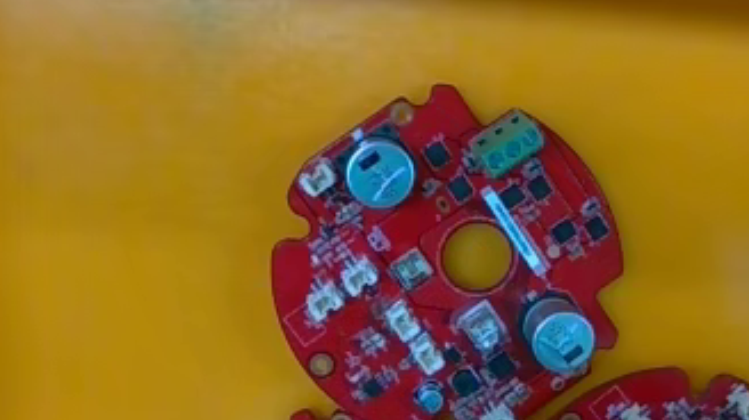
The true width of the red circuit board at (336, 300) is 9.1cm.
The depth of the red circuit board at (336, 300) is 23.3cm.
